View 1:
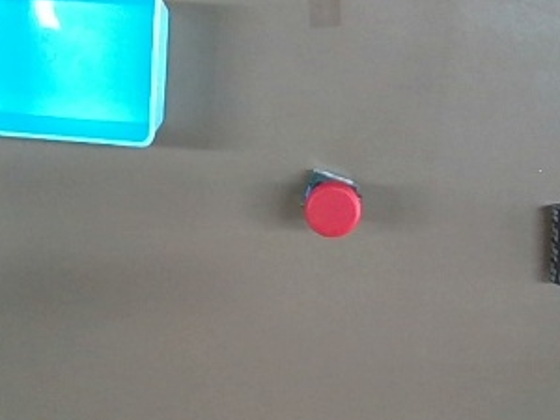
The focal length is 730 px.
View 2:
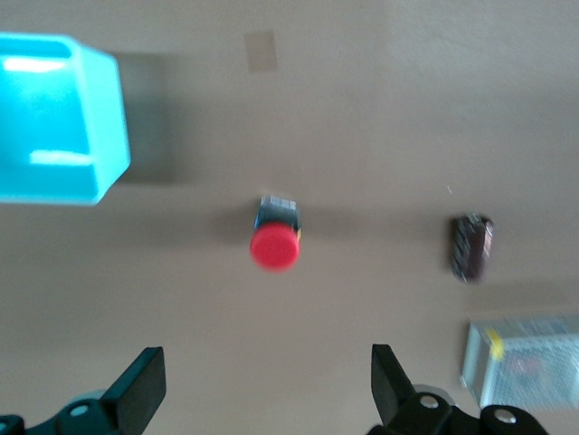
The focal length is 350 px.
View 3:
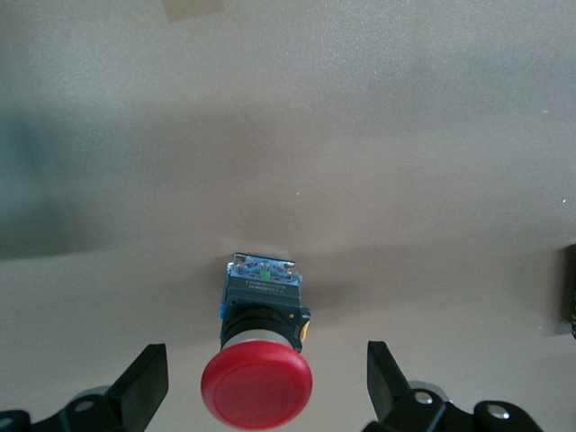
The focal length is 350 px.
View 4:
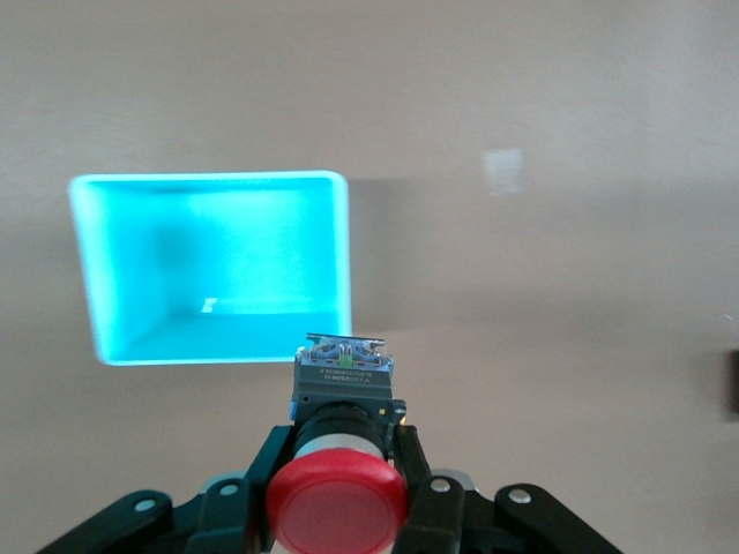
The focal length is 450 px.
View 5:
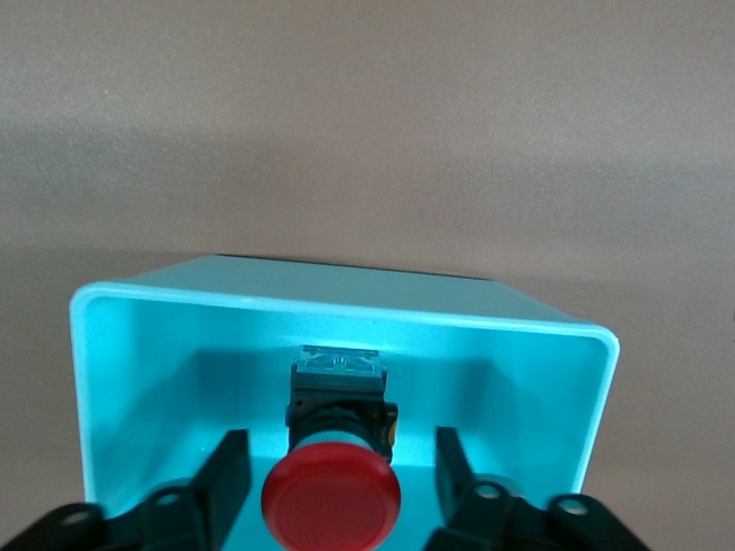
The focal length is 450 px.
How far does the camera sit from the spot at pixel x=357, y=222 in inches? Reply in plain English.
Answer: Looking through the camera, the spot at pixel x=357, y=222 is about 7.1 inches away.
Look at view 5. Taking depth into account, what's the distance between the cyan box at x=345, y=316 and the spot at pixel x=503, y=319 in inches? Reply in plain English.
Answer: Taking depth into account, the cyan box at x=345, y=316 and the spot at pixel x=503, y=319 are 1.7 inches apart.
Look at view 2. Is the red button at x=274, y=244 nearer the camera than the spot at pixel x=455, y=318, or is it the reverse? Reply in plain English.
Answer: From the camera's viewpoint, the closer of the red button at x=274, y=244 and the spot at pixel x=455, y=318 is the red button at x=274, y=244.
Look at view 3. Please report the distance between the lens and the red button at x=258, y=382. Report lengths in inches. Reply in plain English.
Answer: The range from the camera to the red button at x=258, y=382 is 4.6 inches.
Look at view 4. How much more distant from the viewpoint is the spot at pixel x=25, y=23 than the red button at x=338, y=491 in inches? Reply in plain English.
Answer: Along the depth axis, the spot at pixel x=25, y=23 lies beyond the red button at x=338, y=491 by 6.7 inches.
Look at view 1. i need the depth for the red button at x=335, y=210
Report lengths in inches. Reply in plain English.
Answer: The red button at x=335, y=210 has a depth from the camera of 19.6 inches.
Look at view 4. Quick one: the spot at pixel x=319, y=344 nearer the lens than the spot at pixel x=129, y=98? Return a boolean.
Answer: True
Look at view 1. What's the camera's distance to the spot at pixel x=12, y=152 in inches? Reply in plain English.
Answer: The spot at pixel x=12, y=152 lies at roughly 22.5 inches from the camera.
